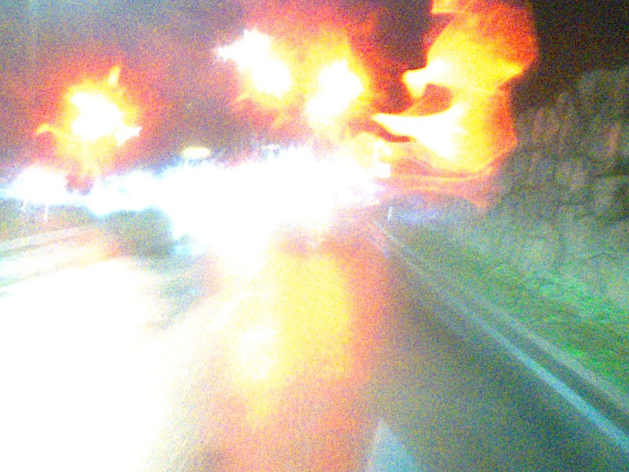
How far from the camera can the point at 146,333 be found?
971 centimetres

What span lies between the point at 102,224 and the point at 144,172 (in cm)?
2610

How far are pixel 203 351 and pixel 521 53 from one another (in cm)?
2301

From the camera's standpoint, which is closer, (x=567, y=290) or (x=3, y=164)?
(x=567, y=290)

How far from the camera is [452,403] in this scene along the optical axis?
6.79 meters

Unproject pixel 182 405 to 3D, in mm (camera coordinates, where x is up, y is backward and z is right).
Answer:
(-1112, -6652, -907)

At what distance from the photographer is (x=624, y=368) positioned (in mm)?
7550

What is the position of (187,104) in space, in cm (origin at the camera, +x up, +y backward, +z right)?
(737, -5553, -742)

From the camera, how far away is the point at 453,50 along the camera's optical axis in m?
35.0

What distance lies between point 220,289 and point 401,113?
33.4 meters

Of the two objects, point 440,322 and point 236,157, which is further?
point 236,157

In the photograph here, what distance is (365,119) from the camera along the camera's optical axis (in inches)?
1823

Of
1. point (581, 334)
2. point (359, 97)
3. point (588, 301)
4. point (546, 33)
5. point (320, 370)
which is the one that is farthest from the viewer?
point (359, 97)

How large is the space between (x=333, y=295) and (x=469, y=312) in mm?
2206

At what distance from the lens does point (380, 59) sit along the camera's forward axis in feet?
151

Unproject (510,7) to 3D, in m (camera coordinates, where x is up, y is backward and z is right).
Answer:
(6.32, -27.11, 5.69)

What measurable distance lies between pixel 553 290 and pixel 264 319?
380cm

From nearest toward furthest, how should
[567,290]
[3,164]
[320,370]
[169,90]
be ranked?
[320,370], [567,290], [169,90], [3,164]

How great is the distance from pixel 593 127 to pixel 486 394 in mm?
5907

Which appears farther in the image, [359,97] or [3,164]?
[3,164]

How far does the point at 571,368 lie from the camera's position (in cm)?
823

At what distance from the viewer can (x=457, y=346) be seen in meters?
9.37

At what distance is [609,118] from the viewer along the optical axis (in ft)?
37.3
